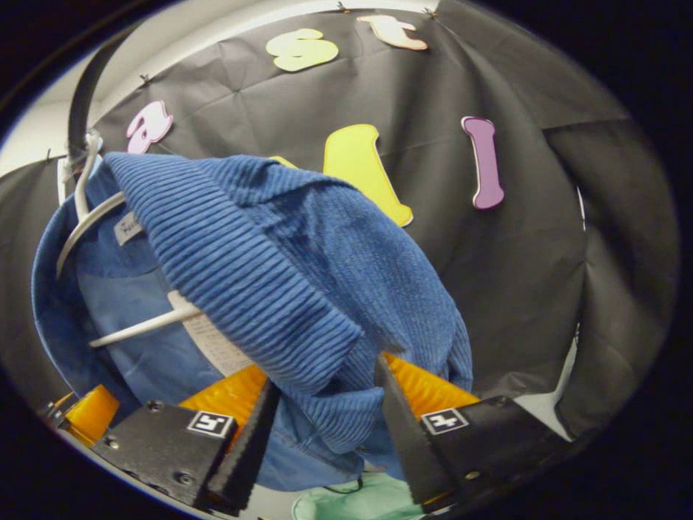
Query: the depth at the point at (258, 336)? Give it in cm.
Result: Maybe 9 centimetres.
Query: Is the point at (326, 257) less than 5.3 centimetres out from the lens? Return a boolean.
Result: False
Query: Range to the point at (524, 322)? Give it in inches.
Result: That's 28 inches.
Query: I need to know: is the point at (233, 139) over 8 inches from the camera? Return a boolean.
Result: True
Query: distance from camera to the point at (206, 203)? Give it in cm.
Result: It's roughly 9 centimetres from the lens.
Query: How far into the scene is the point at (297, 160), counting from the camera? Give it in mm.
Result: Maybe 494 millimetres.
